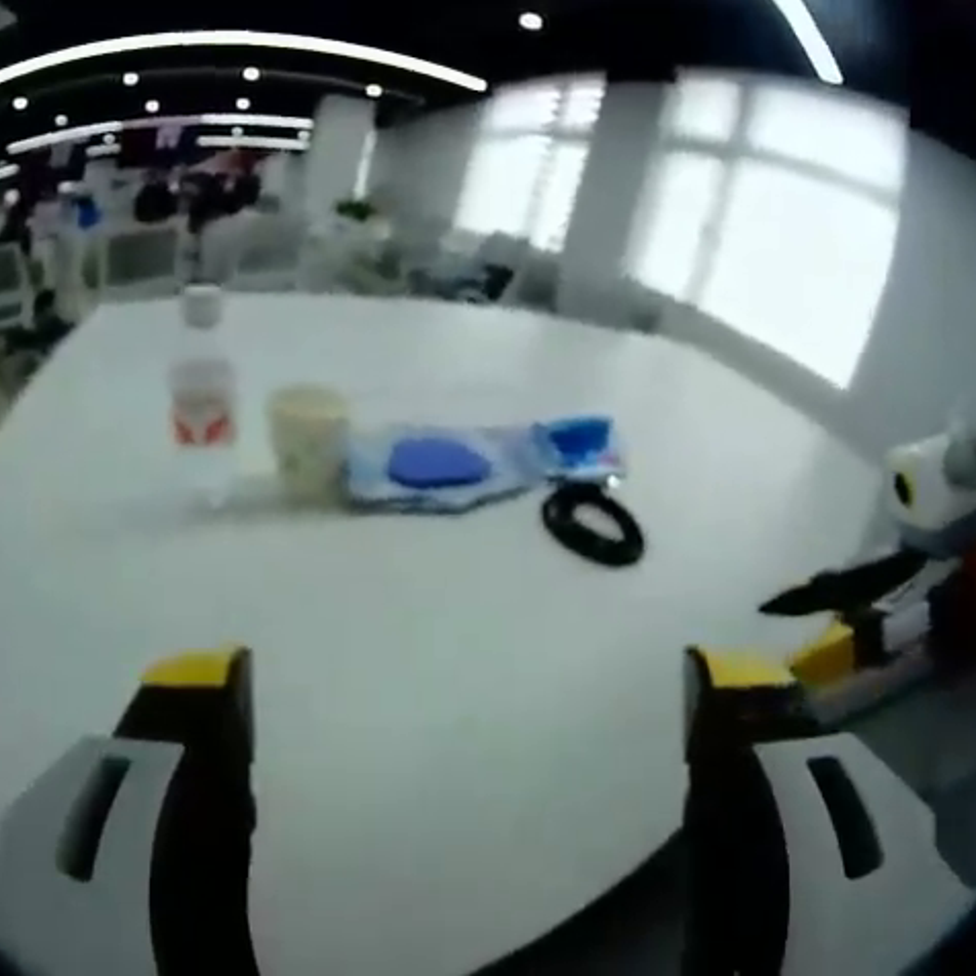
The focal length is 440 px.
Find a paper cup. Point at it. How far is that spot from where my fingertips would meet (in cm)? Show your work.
Where the fingertips would meet: at (453, 643), depth ~ 12.4 cm
Paper cup: at (306, 413), depth ~ 31.7 cm
Ahead = object depth - fingertip depth = 31.7 - 12.4 = 19.3 cm
Right of the fingertips ~ -11.7 cm
Down from the fingertips ~ -9.8 cm
Total distance = sqrt(ahead**2 + right**2 + down**2) = sqrt(19.3**2 + (-11.7)**2 + (-9.8)**2) = 24.6 cm
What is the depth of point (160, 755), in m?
0.15
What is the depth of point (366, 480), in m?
0.38
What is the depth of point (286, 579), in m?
0.28
